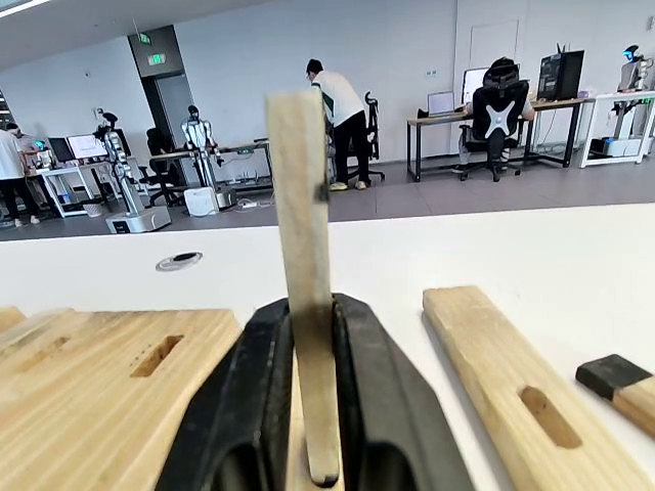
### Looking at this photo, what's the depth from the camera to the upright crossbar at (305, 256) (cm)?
8.1

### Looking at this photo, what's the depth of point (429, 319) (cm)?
22.9

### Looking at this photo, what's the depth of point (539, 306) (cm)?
23.1

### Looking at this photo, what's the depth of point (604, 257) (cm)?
28.3

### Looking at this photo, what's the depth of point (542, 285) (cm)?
25.5

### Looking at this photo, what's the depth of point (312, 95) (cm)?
7.3

